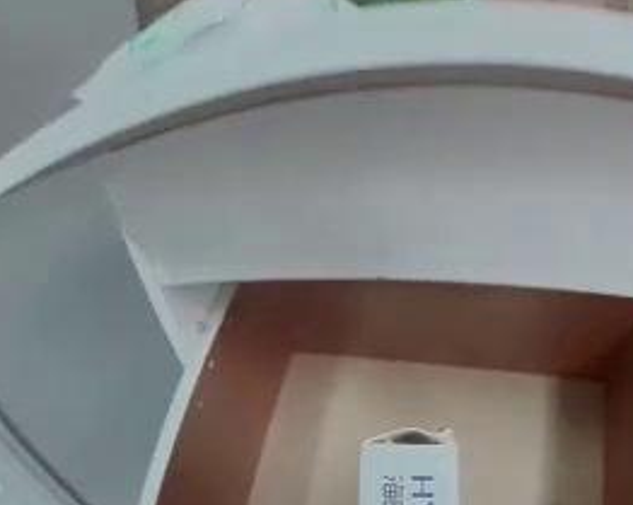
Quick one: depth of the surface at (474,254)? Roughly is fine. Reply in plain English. Roughly 14 centimeters from the viewpoint.
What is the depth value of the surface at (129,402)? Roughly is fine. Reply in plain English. It's roughly 61 centimeters from the lens.
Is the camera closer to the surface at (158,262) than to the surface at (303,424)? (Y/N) Y
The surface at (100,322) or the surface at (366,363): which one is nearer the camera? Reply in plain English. the surface at (366,363)
